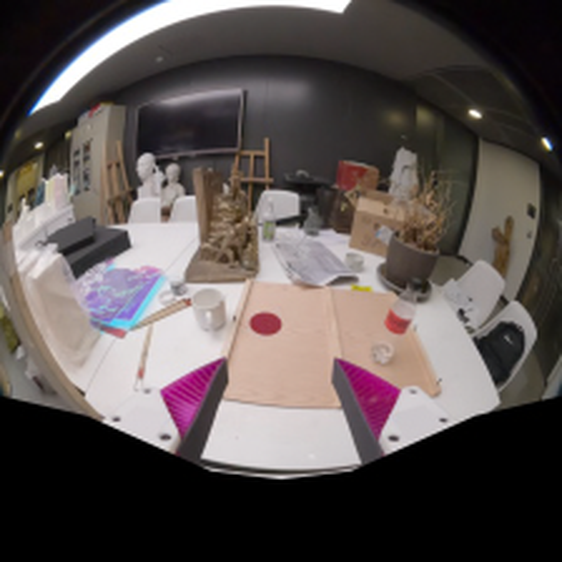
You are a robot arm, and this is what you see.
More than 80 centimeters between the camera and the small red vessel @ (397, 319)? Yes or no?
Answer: No
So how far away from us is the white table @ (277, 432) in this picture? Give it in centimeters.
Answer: About 34.4 centimeters
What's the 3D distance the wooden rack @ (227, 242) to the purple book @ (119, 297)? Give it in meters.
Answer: About 0.434 meters
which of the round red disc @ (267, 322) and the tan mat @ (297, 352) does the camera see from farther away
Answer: The round red disc
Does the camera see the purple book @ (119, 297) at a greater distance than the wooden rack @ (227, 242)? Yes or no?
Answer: No
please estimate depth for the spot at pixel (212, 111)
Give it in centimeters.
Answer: About 187.9 centimeters
